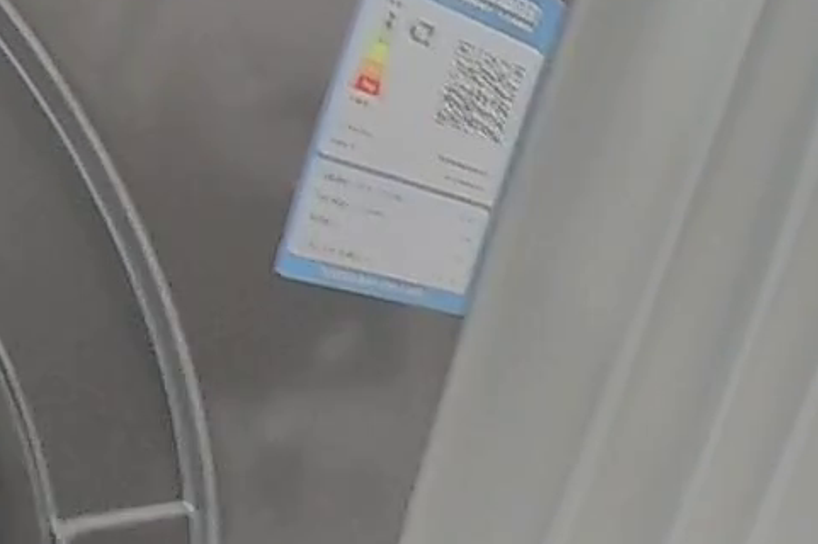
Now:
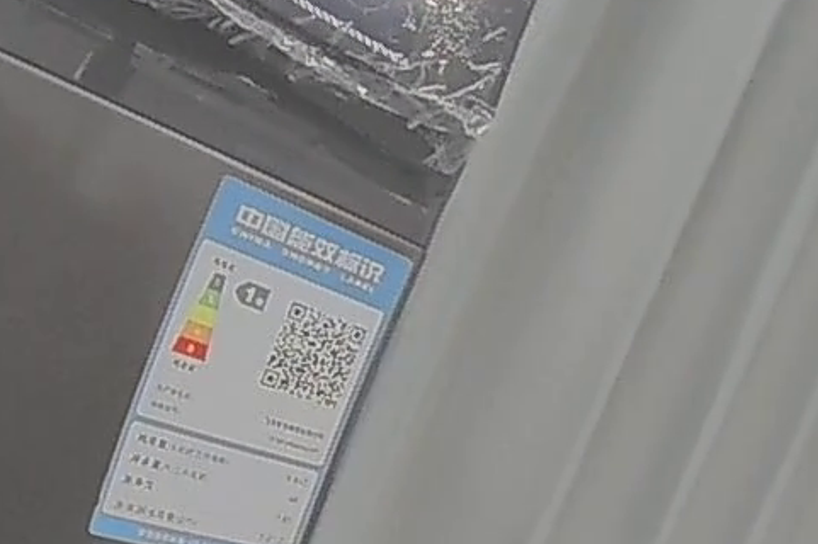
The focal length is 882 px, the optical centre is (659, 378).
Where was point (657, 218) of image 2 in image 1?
[726, 29]
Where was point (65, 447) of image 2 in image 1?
[251, 188]
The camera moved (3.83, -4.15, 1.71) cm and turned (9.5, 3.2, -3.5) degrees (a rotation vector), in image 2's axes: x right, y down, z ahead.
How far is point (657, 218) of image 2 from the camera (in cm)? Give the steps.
In image 1: (726, 29)
Lens distortion: too large to triangulate
Depth by eye ≈ 89.1 cm
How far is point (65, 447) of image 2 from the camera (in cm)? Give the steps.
In image 1: (251, 188)
Lens distortion: too large to triangulate
Depth by eye ≈ 21.5 cm
